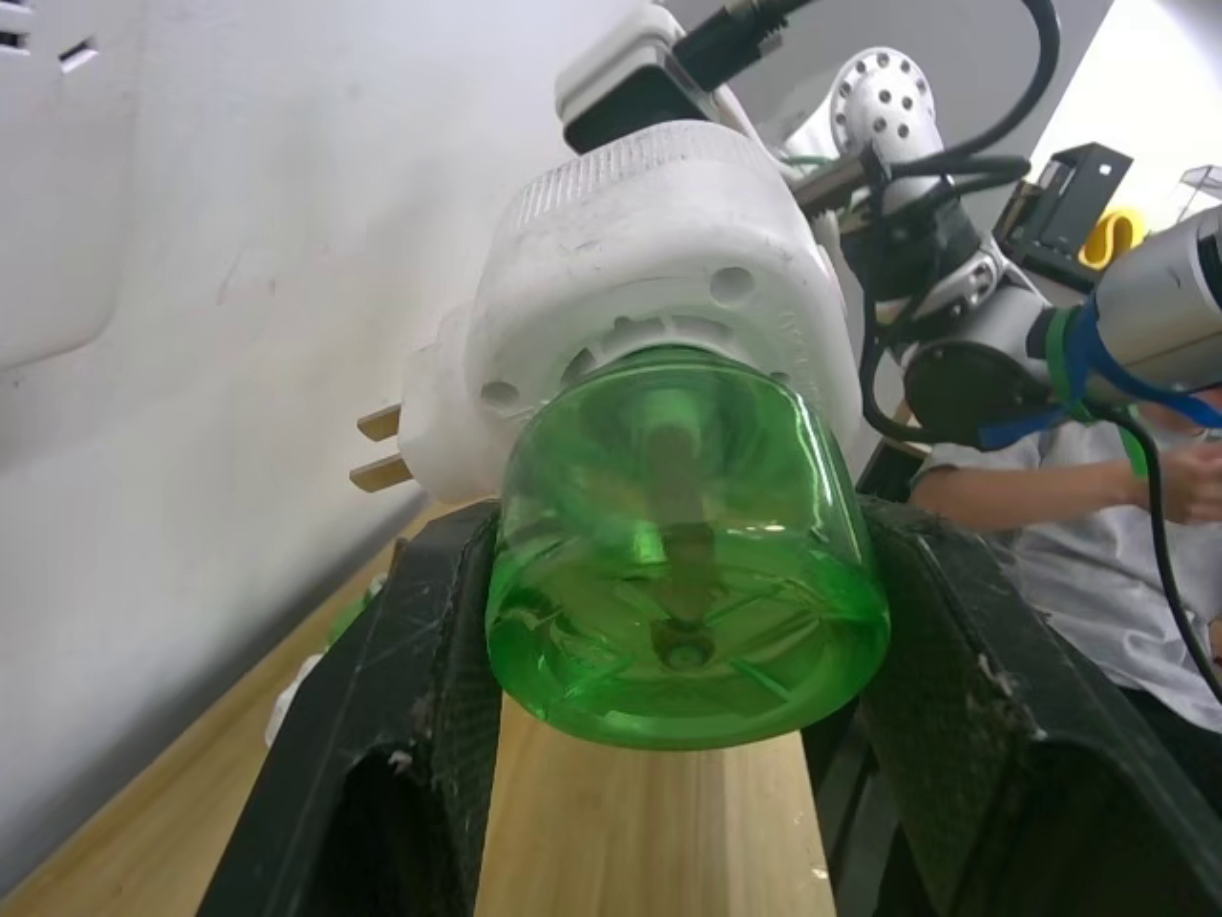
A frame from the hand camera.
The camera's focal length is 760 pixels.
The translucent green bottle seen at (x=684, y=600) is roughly 3.8 centimetres across.
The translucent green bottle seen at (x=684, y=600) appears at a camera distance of 7.3 centimetres.
